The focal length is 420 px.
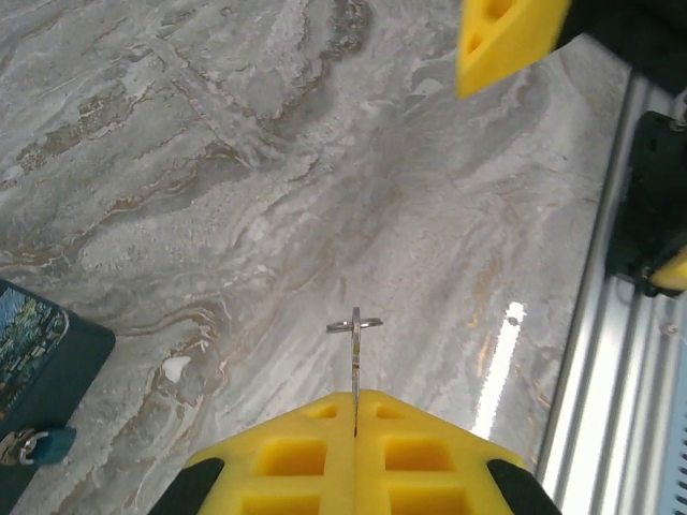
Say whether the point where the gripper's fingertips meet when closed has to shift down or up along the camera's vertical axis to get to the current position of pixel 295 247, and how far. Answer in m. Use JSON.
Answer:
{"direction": "up", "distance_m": 0.044}

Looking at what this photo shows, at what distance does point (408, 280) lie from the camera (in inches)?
14.45

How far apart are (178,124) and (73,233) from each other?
0.136 metres

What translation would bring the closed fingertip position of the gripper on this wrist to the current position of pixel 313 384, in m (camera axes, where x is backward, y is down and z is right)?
(-0.240, 0.066, -0.024)

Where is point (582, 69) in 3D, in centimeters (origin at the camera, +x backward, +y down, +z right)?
(-46.0, -20.8, 26.6)

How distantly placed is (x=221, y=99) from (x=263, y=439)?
40.6 centimetres

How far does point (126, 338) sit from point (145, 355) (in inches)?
0.84

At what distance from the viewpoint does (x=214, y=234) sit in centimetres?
36.7

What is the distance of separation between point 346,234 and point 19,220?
28.0cm

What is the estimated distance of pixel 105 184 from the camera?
0.375 m

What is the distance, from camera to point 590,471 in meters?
0.326

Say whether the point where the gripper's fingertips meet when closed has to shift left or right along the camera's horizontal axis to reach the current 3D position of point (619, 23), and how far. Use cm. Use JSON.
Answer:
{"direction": "right", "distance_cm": 9.0}

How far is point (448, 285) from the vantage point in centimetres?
36.8

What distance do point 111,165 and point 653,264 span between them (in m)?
0.489

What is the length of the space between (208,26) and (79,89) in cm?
14.5

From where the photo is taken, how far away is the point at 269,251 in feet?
1.202

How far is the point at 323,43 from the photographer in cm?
44.5

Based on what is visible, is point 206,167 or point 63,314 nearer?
point 63,314

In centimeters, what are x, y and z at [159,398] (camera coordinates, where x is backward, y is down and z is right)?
(-32.0, 10.8, -13.9)

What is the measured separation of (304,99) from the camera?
1.382ft

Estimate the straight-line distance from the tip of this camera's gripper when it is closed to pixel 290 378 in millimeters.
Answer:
252

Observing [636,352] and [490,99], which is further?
[490,99]

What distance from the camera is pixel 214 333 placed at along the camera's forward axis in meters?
0.340

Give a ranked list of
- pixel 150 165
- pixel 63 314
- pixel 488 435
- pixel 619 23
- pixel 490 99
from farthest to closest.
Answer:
pixel 490 99 > pixel 150 165 > pixel 488 435 > pixel 63 314 > pixel 619 23

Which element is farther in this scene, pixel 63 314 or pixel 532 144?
pixel 532 144

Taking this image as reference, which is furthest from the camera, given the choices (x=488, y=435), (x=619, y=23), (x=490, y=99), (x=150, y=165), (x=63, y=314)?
(x=490, y=99)

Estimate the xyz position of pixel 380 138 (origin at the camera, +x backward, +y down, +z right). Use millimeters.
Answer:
(-412, -116, 38)
